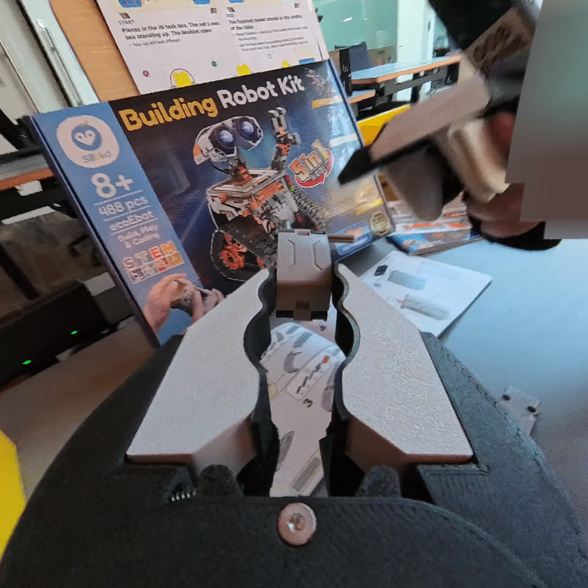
**How far off is the surface at 192,363 from whoever took this picture?**
0.085 m

**From where the camera sits, does the surface at 187,179 lie nearer than the surface at 473,117?**
No

**Which is closest to the camera between the surface at 150,105 and the surface at 30,259?**
The surface at 150,105

**Estimate how far from the lens the surface at 473,354 is.**
0.273 m

**Is the surface at 44,320 less than 0.2 m from the camera?**
No

**How distant is the surface at 192,363 from the surface at 30,259?**
3.247 m

